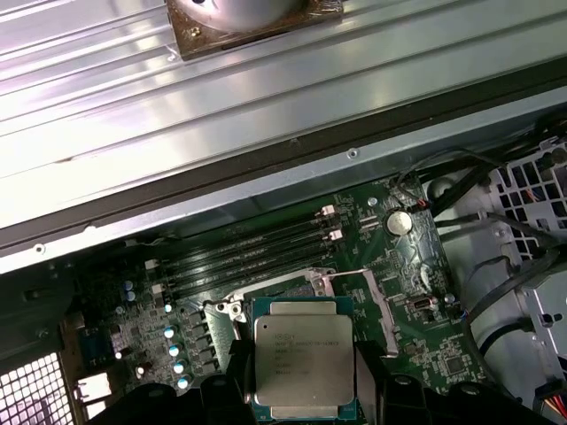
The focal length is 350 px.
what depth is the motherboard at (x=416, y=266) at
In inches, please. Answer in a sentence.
The motherboard at (x=416, y=266) appears at a camera distance of 11.4 in.
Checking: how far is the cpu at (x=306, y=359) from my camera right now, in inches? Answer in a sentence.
Measured from the camera, the cpu at (x=306, y=359) is 5.8 in away.
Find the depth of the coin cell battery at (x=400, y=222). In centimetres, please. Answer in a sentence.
The depth of the coin cell battery at (x=400, y=222) is 28.9 cm.
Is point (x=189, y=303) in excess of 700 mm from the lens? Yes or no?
No.
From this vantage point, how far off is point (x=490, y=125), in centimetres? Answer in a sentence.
The distance between the lens and point (x=490, y=125) is 15.7 cm.
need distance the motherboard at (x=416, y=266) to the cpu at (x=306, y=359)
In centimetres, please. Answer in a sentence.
The motherboard at (x=416, y=266) and the cpu at (x=306, y=359) sit about 17.4 cm from each other.
